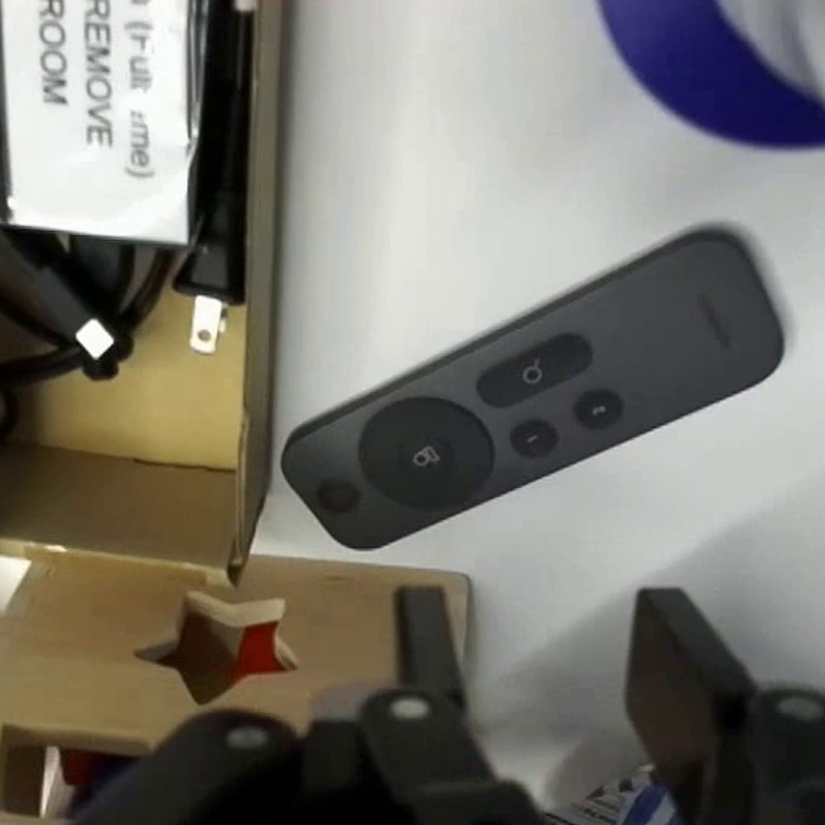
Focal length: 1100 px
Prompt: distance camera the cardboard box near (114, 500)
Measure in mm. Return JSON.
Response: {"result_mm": 323}

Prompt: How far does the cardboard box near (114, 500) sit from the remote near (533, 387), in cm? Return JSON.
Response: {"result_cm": 12.5}

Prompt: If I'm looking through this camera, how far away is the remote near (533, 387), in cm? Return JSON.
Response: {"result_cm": 30.2}

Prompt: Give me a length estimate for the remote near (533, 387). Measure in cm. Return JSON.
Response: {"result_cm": 14.1}

